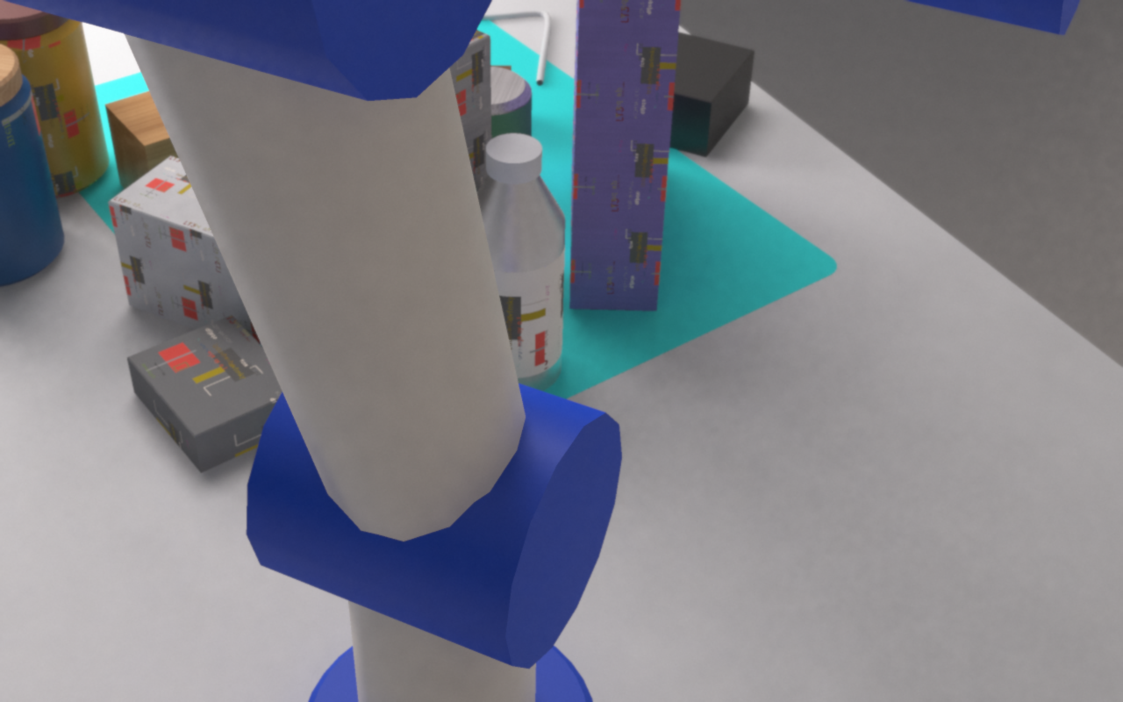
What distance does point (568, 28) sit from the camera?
4.062ft

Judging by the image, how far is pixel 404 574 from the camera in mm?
532

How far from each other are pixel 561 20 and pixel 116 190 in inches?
15.88

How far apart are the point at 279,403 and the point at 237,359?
1.060 ft

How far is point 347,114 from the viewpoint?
0.366 m

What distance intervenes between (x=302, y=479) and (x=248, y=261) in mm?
147

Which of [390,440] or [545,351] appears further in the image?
[545,351]

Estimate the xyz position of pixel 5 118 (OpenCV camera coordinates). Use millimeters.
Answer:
(-327, -136, 891)

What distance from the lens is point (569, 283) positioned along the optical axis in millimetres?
970

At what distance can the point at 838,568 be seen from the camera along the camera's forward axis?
786mm

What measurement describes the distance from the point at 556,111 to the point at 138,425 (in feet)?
1.396

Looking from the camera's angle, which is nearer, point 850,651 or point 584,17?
point 850,651

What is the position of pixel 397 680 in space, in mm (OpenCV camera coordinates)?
(-64, 129, 592)

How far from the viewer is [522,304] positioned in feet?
2.757

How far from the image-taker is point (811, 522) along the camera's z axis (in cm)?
81.1

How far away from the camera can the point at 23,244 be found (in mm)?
940

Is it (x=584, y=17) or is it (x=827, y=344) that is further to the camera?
(x=827, y=344)

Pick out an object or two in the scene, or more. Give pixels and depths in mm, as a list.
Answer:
- box [208,390]: 840 mm
